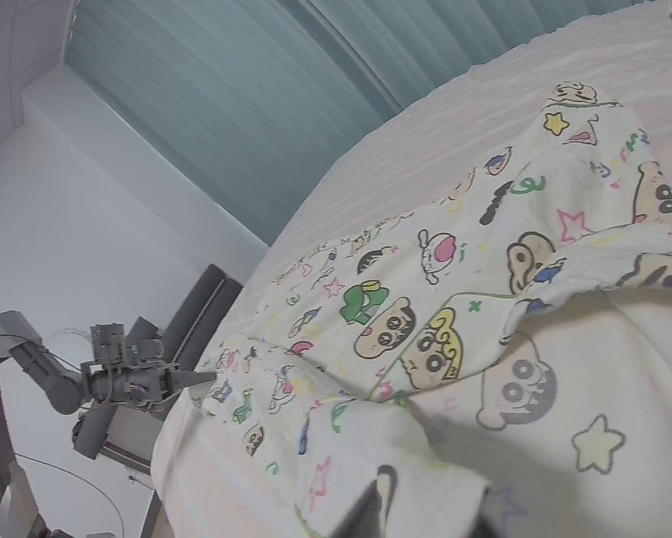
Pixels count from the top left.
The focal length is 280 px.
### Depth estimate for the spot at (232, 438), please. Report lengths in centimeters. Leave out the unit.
28

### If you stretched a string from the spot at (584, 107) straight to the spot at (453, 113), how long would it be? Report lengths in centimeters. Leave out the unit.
42

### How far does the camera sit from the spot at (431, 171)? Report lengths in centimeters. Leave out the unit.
38

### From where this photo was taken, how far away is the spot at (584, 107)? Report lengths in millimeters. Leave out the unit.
171

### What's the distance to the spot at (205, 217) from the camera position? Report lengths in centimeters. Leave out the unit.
237

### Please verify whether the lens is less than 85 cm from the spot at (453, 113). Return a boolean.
True

